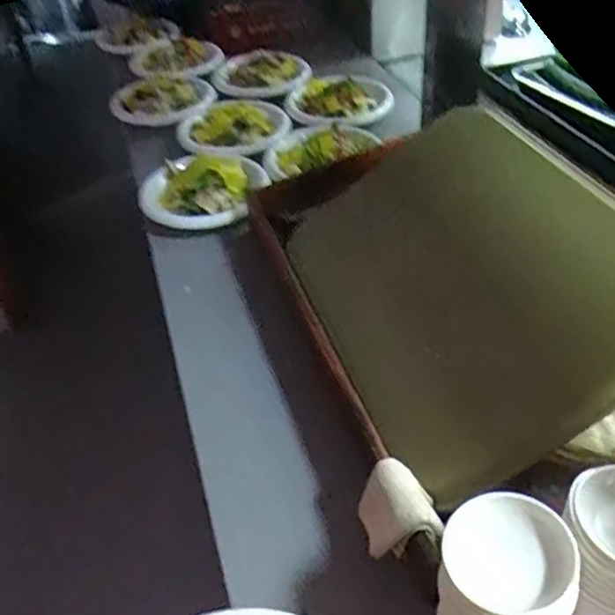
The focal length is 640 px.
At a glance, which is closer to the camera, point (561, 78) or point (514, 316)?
point (514, 316)

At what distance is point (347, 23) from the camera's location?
1358mm

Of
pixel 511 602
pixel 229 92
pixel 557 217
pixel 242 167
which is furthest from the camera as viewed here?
pixel 229 92

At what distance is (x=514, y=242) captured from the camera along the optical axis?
87.5cm

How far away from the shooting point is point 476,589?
44.1 cm

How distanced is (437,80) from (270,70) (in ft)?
1.773

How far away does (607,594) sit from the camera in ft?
1.474

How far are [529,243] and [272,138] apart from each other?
52.2 cm

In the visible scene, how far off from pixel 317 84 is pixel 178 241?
0.517 m

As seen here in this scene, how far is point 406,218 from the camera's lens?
0.925 metres

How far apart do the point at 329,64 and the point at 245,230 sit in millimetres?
599

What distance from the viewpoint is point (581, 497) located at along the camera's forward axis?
0.469 metres

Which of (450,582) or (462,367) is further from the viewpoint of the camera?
(462,367)

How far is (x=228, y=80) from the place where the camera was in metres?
1.394

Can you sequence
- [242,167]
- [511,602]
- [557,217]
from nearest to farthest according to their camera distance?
1. [511,602]
2. [557,217]
3. [242,167]

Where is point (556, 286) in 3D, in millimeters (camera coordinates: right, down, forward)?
(337, -28, 863)

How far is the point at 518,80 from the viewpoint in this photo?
3.595ft

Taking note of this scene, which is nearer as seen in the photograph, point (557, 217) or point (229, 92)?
point (557, 217)

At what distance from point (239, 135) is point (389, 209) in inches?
16.71

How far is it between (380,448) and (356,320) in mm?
371

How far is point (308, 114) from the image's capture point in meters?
1.263

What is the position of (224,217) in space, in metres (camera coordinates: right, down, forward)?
(-0.129, -0.140, 0.986)

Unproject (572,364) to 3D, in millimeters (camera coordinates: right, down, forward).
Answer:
(356, 76, 856)
